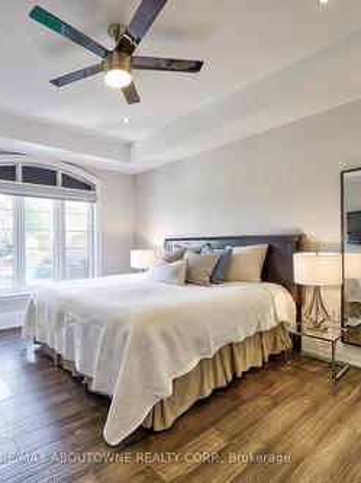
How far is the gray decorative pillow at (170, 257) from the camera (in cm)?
358.0
